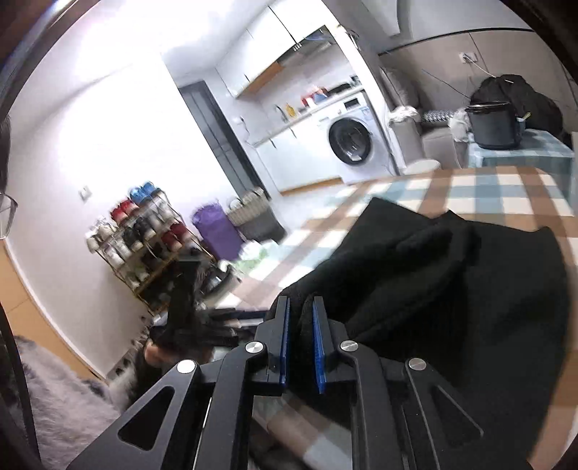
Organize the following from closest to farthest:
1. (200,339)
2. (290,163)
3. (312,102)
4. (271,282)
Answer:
(200,339), (271,282), (312,102), (290,163)

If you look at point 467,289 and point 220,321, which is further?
point 220,321

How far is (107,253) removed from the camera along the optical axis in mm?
1076

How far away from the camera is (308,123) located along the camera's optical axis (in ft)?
7.743

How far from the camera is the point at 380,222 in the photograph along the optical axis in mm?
354

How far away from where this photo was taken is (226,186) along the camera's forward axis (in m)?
2.125

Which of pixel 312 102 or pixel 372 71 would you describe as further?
pixel 312 102

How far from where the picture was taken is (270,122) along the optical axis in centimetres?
341.8

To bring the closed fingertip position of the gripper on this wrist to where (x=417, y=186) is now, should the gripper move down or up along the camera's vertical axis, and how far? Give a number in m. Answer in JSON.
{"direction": "up", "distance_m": 0.195}

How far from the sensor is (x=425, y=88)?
5.375 feet

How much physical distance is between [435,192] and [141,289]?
1693mm

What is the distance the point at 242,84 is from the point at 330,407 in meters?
3.791

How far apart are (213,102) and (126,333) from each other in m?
3.335

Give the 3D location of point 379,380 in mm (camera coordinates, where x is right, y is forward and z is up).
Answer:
(27, 58, -43)

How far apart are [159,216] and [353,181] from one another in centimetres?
200.8

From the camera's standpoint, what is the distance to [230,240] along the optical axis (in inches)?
70.64

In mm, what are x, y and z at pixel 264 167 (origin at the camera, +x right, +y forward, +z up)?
(-512, 3410, 1319)

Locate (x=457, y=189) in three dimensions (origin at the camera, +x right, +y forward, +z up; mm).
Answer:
(368, 388, 133)

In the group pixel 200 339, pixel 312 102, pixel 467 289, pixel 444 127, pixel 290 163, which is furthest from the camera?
pixel 290 163

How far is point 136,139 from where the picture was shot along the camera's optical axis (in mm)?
1403

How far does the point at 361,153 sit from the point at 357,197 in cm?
171.5

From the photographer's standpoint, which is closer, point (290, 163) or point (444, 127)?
point (444, 127)

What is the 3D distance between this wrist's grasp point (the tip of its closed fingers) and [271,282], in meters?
0.324

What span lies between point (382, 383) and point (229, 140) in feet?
11.828

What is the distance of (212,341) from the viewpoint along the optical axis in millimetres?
230

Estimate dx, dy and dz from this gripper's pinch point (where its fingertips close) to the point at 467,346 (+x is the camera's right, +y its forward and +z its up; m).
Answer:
(0.148, 0.004, -0.049)

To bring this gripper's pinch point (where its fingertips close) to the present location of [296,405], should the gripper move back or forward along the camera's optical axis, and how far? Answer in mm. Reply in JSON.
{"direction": "forward", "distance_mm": 62}
